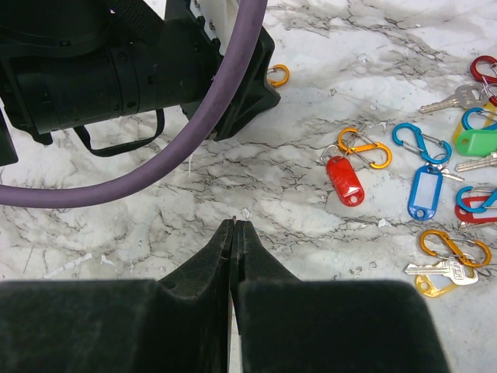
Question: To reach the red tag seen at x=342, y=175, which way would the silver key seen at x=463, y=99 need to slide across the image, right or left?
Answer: Left.

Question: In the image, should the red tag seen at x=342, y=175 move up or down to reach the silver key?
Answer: Up.

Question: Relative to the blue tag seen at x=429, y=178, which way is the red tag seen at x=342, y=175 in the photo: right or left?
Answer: Left.

